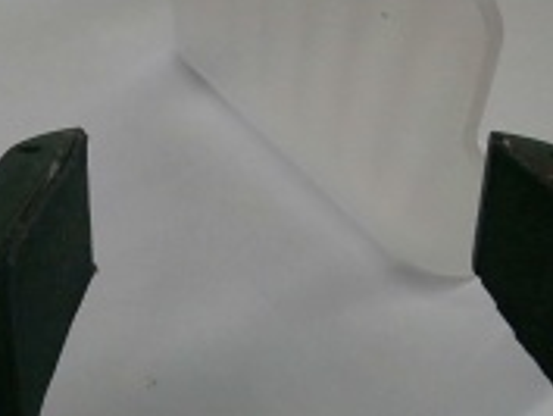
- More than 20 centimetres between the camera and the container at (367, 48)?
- No.
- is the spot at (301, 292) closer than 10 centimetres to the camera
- No.
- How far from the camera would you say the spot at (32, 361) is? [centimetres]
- The depth is 7.5 centimetres.
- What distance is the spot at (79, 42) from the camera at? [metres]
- The depth is 0.229 metres.
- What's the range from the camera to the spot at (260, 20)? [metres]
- Looks like 0.178 metres.
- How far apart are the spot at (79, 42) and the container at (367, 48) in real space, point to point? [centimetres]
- Looks like 12.1 centimetres.
